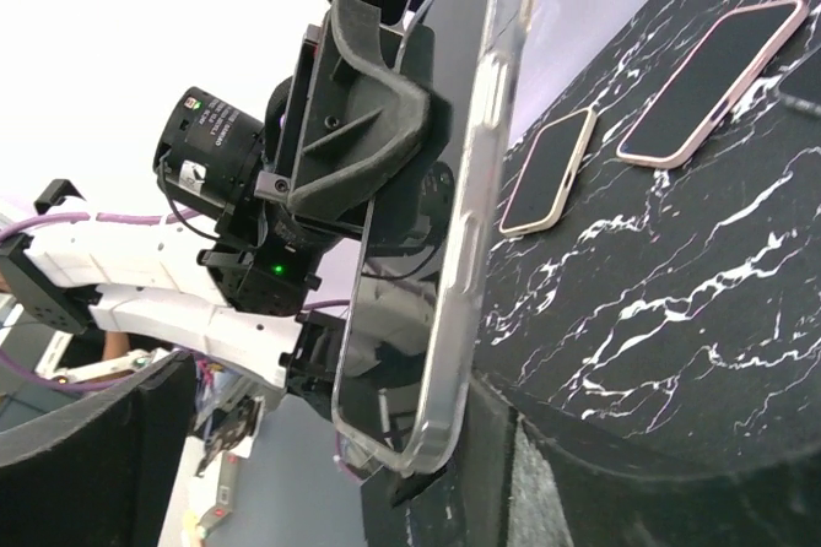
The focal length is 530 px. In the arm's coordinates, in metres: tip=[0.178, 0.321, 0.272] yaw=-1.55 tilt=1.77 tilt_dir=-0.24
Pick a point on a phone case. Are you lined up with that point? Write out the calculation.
Phone case: pixel (675, 160)
Spot straight below the gripper: (365, 391)
Gap right in the image ~ 0.149 m
Gap up in the image ~ 0.295 m
Image right, in the arm's axes = (cos(yaw), sin(yaw)) = (cos(-1.55), sin(-1.55)) = (0.021, -1.000)
Image up, in the arm's axes = (-sin(yaw), cos(yaw)) = (1.000, 0.021)
Move = gap right * image right + gap up * image up = 0.149 * (0.021, -1.000) + 0.295 * (1.000, 0.021) = (0.298, -0.143) m
Goal = tip + move = (0.178, 0.321) + (0.298, -0.143) = (0.476, 0.178) m
Distance to move = sqrt(0.298**2 + (-0.143)**2) = 0.331 m
Lined up (within 0.02 m)? 0.331 >= 0.02, so no
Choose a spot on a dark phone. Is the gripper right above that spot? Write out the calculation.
Dark phone: pixel (820, 88)
Spot straight below the gripper: (365, 391)
Gap right in the image ~ 0.228 m
Gap up in the image ~ 0.247 m
Image right, in the arm's axes = (cos(yaw), sin(yaw)) = (cos(-1.55), sin(-1.55)) = (0.021, -1.000)
Image up, in the arm's axes = (-sin(yaw), cos(yaw)) = (1.000, 0.021)
Move = gap right * image right + gap up * image up = 0.228 * (0.021, -1.000) + 0.247 * (1.000, 0.021) = (0.252, -0.223) m
Goal = tip + move = (0.178, 0.321) + (0.252, -0.223) = (0.430, 0.098) m
Distance to move = sqrt(0.252**2 + (-0.223)**2) = 0.337 m
Lined up (within 0.02 m)? 0.337 >= 0.02, so no
